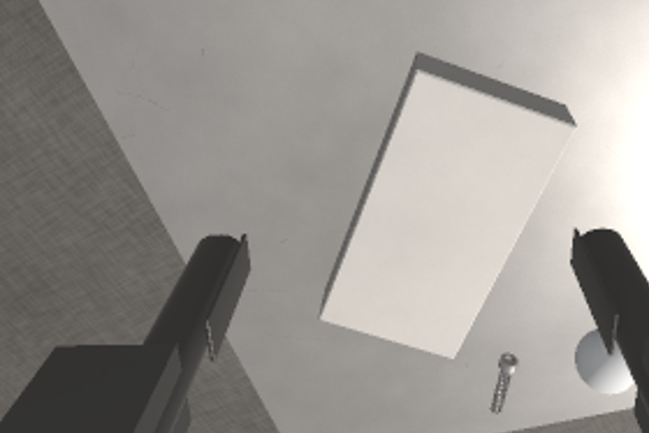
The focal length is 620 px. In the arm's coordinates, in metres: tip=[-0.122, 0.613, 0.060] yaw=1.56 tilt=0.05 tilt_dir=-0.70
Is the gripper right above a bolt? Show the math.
Bolt: at (504, 380)
Where the gripper would land: (416, 118)
Offset right in the picture ≈ 0.043 m
Offset up in the picture ≈ -0.153 m
Picture right, in the arm's axes = (cos(yaw), sin(yaw)) = (cos(1.56), sin(1.56)) = (0.011, 1.000)
Picture up, in the arm's axes = (-sin(yaw), cos(yaw)) = (-1.000, 0.011)
Move = offset right × picture right + offset up × picture up = 0.043 × (0.011, 1.000) + (-0.153) × (-1.000, 0.011) = (0.153, 0.041) m
Target = tip + move = (-0.122, 0.613) + (0.153, 0.041) = (0.031, 0.654) m
Distance to move = √(0.153² + 0.041²) = 0.158 m
Lined up (within 0.02 m)? 0.158 ≥ 0.02, so no
